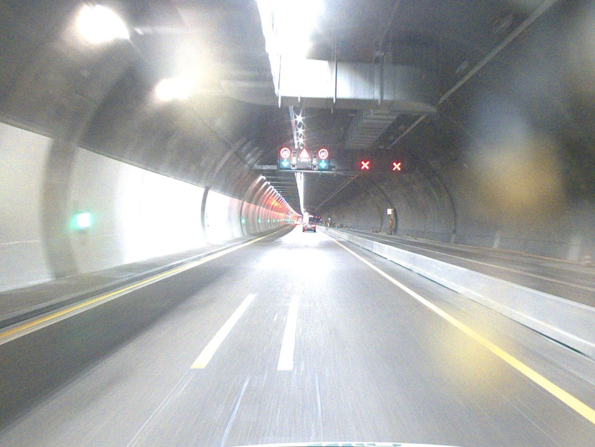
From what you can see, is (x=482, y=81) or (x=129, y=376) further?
(x=482, y=81)

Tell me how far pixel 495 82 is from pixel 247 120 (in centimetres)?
1234

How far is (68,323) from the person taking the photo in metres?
8.91

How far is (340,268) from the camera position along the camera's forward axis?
19.7 metres

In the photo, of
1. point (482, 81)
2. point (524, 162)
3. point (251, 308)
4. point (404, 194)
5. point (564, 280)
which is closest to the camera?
point (251, 308)

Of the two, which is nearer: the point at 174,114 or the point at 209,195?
the point at 174,114

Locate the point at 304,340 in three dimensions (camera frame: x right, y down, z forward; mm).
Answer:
(97, 1451, 7866)

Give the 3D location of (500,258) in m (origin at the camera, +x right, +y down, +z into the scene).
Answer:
(8.97, 1.47, 26.15)

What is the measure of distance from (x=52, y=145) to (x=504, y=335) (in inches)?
406

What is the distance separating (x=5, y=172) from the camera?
463 inches

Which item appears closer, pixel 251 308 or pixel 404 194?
pixel 251 308

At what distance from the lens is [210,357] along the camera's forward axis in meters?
6.83

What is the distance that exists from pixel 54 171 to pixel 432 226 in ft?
137

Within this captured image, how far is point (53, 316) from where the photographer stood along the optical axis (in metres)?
9.47

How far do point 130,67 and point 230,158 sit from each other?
66.7 ft

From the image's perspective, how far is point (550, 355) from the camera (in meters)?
6.95

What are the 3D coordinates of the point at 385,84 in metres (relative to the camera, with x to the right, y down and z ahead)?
(2.88, -4.33, 19.50)

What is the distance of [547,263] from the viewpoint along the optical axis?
22.7m

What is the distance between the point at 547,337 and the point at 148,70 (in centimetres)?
1209

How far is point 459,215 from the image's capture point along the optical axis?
4269 centimetres

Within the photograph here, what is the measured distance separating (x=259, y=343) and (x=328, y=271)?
36.4 feet

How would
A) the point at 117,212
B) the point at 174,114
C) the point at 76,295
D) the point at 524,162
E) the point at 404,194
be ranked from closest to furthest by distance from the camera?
the point at 76,295 → the point at 117,212 → the point at 174,114 → the point at 524,162 → the point at 404,194

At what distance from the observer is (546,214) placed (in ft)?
88.9
